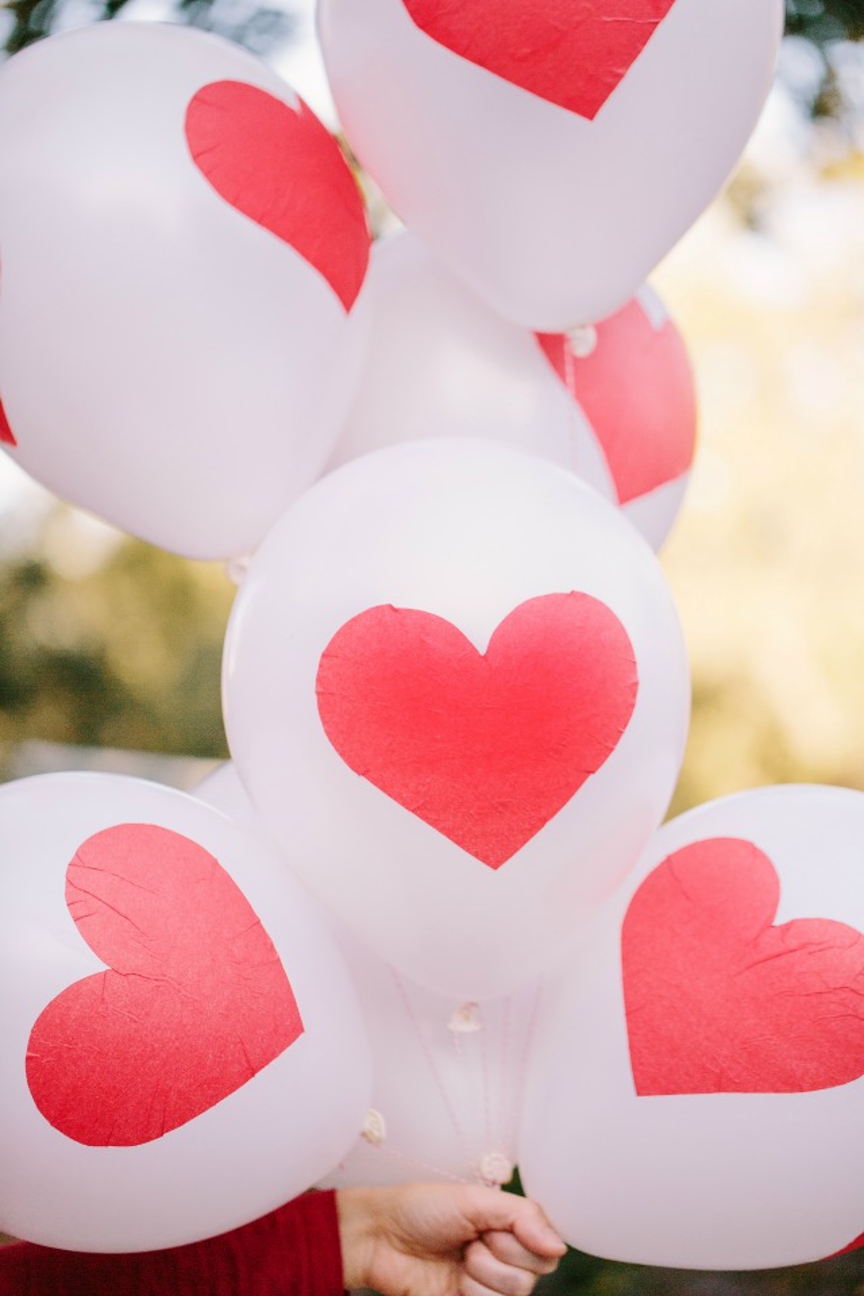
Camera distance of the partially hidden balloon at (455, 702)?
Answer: Depth: 36.2 in.
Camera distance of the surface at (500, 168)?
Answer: Depth: 39.5 in.
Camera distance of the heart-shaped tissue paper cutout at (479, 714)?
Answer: Depth: 36.2 in.
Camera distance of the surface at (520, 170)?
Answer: Depth: 39.5 in.
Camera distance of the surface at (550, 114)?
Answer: Depth: 38.7 in.
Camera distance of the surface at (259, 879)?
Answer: Depth: 38.8 in.
